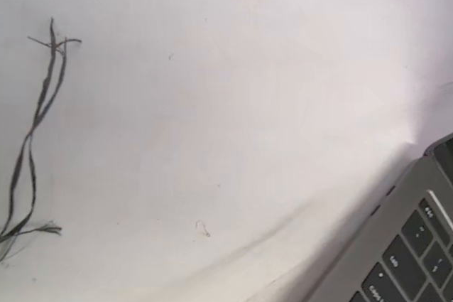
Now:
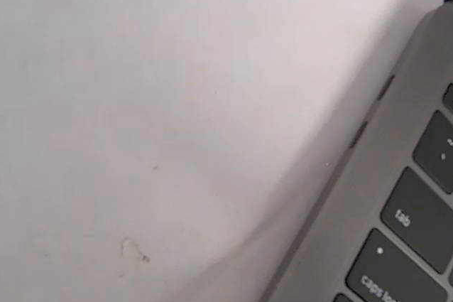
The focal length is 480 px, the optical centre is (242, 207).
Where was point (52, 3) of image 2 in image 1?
[181, 94]
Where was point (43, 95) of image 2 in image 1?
[171, 138]
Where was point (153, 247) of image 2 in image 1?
[215, 232]
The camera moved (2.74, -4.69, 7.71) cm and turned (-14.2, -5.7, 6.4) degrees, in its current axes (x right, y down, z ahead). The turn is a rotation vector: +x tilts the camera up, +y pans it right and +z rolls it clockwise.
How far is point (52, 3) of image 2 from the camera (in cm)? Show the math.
Same point in image 1: (181, 94)
Lens distortion: small, but non-square pixels can throw off triangulation
Depth ≈ 10.3 cm
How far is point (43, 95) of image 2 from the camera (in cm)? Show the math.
Same point in image 1: (171, 138)
Lens distortion: small, but non-square pixels can throw off triangulation
Depth ≈ 10.2 cm
